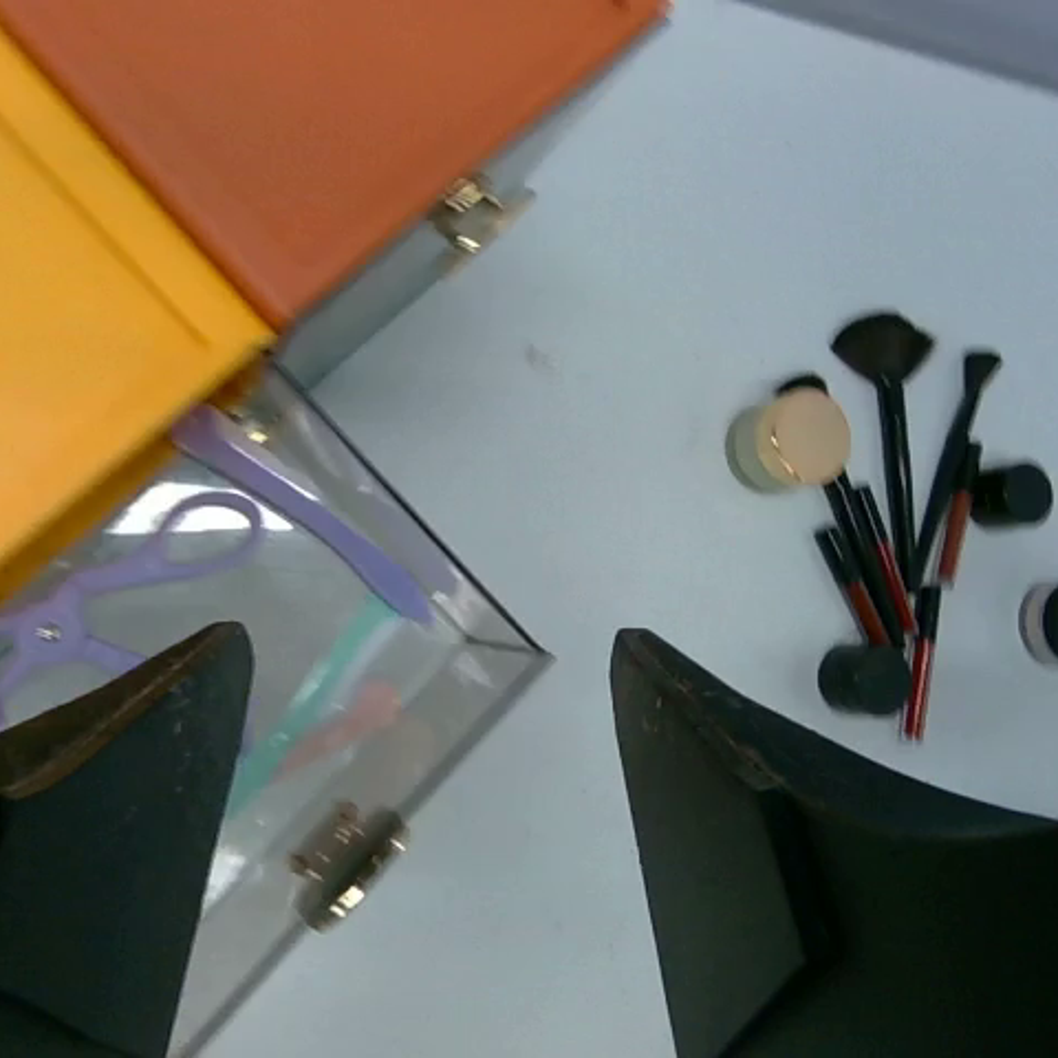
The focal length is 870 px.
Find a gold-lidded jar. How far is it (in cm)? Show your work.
Position in the image: (787, 441)
Endpoints: (728, 450), (848, 429)
Size in the image = sqrt((848 - 728)^2 + (450 - 429)^2) = 122 px
Physical size ≈ 7.0 cm
Distance = focal length * physical size / size in the image = 870 * 7.0 / 122 = 49.9 cm
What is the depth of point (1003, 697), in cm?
58.8
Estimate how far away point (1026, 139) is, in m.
0.635
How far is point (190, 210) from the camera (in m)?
0.212
